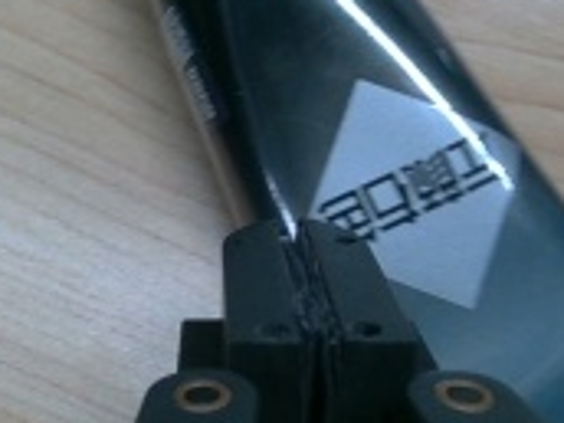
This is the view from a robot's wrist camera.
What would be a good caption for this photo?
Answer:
A black gripper reaches toward a shiny dark object with a pale label, lying on a wood-grain surface.
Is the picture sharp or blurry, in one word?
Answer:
Blurry
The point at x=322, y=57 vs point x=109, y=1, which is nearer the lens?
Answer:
The point at x=322, y=57 is in front.
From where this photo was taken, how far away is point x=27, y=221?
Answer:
Point x=27, y=221 sits about 13.0 centimetres away.
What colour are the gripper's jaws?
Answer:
The gripper's jaws are black.
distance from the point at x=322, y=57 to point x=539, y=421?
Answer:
approx 6.8 centimetres
